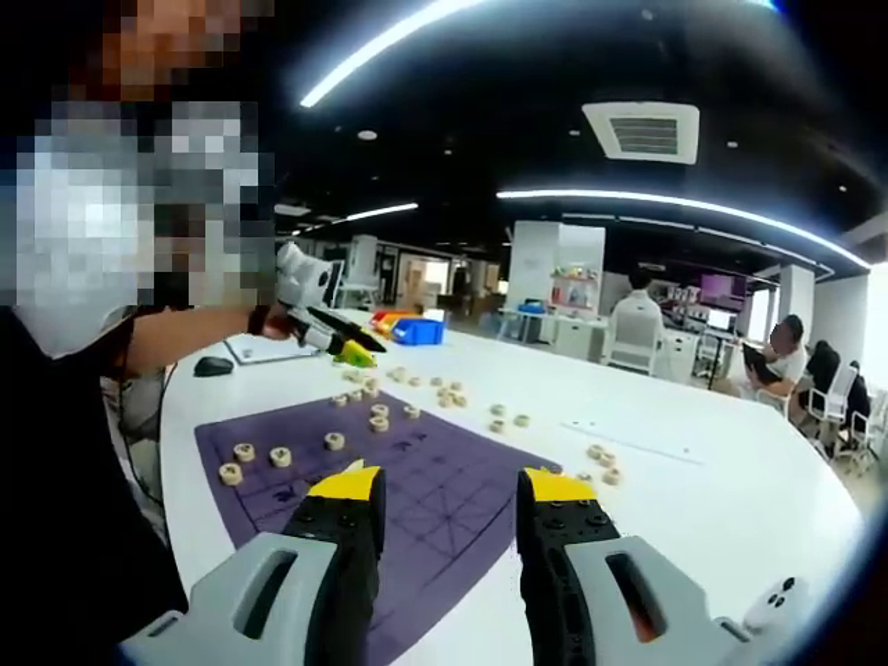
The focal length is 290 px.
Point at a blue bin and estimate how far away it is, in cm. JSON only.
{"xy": [411, 332], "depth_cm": 99.9}
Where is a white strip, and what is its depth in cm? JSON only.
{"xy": [519, 193], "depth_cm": 386.5}
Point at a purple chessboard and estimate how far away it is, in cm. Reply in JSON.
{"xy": [451, 477], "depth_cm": 31.8}
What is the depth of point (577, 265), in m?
3.795
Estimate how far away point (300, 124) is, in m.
2.235
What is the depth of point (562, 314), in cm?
366.3
